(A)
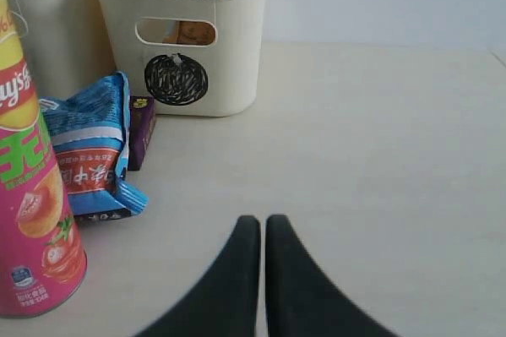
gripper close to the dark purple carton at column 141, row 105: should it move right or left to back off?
right
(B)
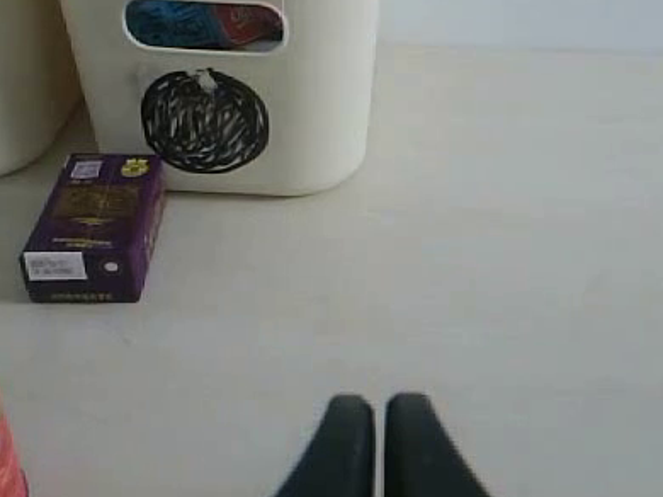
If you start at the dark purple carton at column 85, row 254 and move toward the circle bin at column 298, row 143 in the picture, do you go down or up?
up
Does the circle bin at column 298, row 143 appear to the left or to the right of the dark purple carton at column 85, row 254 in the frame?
right
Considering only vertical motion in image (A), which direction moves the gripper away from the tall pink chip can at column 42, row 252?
up
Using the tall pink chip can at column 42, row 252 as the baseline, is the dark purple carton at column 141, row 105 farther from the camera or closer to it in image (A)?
farther
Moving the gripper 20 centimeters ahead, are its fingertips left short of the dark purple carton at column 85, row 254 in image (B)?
yes
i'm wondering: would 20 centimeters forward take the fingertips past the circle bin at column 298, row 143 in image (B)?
no
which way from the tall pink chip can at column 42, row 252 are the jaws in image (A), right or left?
right
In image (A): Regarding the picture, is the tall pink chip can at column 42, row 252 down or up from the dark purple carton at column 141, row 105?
down
